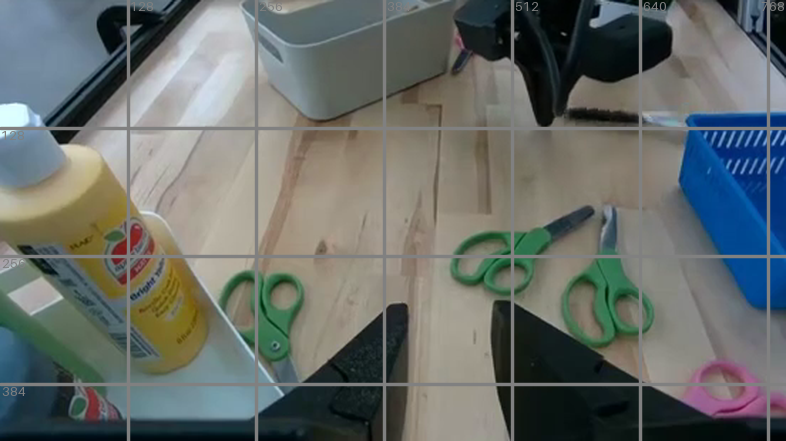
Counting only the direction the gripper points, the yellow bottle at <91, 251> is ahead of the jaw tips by 8.6 centimeters.
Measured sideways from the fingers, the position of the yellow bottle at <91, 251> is 14.7 centimeters to the left.
